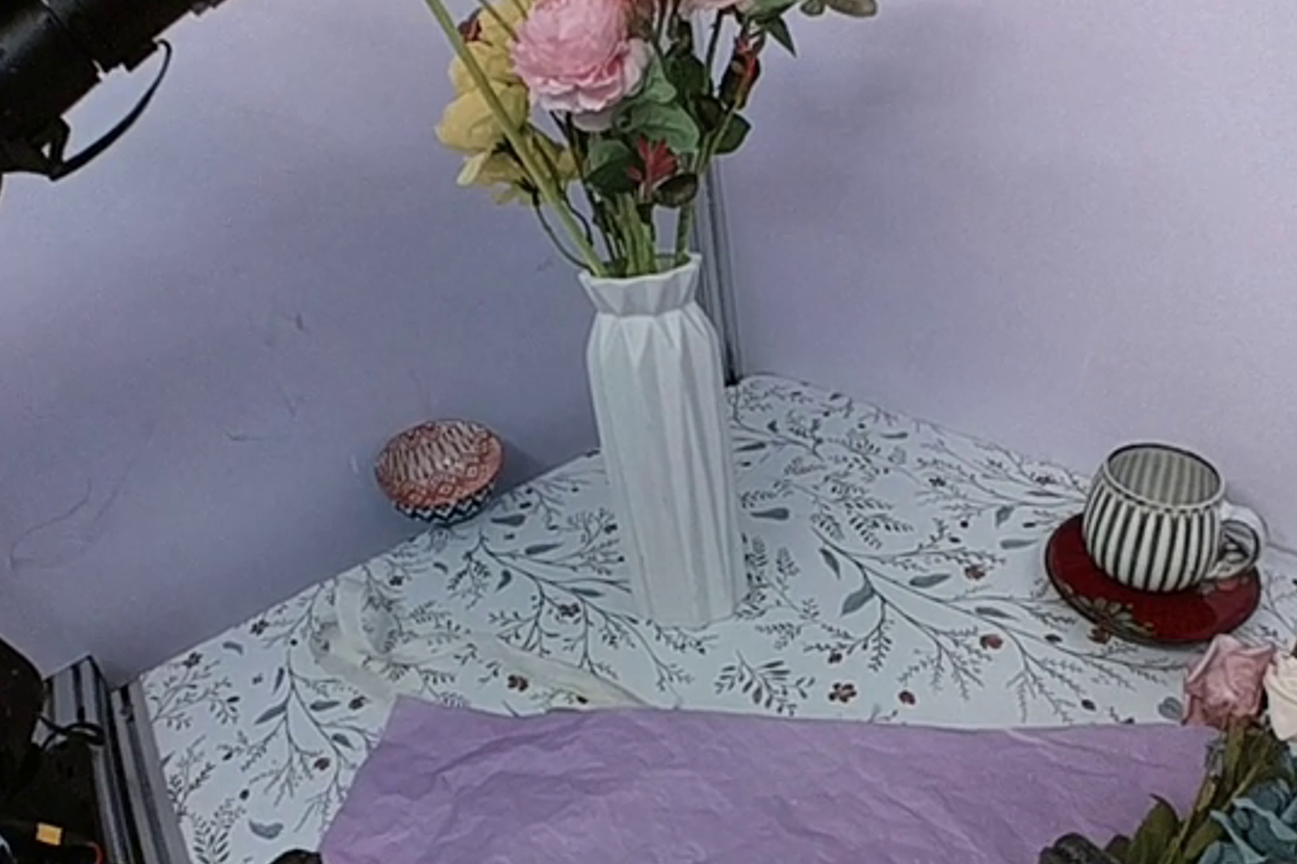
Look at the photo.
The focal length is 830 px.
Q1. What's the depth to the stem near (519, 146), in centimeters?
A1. 44.0 centimeters

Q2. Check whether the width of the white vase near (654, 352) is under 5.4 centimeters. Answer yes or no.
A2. no

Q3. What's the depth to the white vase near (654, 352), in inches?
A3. 18.0 inches

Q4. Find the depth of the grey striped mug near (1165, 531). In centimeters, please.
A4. 44.8 centimeters

